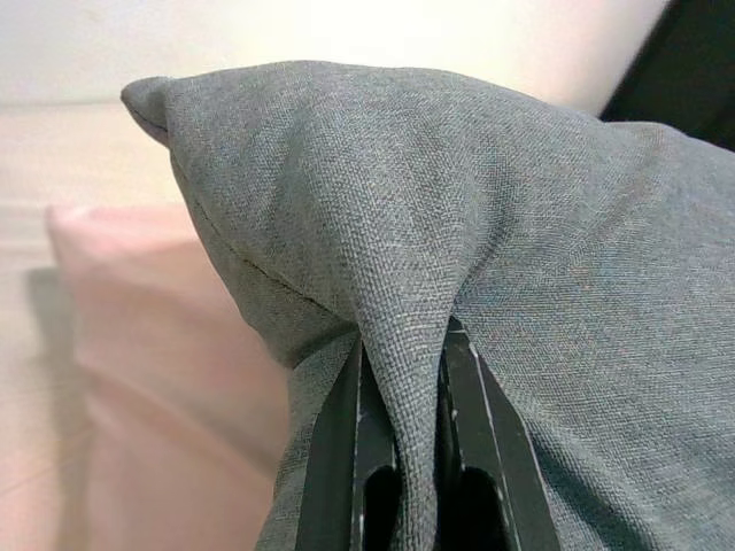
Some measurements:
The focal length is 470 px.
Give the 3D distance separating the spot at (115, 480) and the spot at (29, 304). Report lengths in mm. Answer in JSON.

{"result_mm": 187}

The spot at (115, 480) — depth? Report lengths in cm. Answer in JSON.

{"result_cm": 30.6}

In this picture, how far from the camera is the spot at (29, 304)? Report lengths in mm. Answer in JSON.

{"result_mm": 395}

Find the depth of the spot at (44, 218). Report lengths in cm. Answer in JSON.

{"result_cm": 47.1}

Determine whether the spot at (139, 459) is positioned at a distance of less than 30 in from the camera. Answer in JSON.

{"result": true}

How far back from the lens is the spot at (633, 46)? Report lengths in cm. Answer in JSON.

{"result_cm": 104.7}

